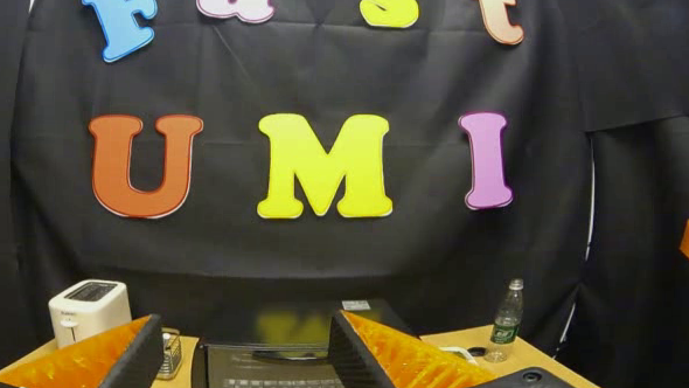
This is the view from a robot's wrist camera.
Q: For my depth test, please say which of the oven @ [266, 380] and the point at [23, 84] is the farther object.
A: the point at [23, 84]
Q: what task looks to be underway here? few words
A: Unclear, gripper facing a tabletop setup
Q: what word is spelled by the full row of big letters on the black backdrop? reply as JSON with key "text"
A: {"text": "UMI"}
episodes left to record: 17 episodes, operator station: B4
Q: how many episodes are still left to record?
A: 17 episodes
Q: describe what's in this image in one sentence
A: A gripper with orange, dark-edged fingers faces a wooden surface holding a white toaster, a dark oven-like appliance and a clear bottle, with colorful letters including UMI on a black cloth backdrop.
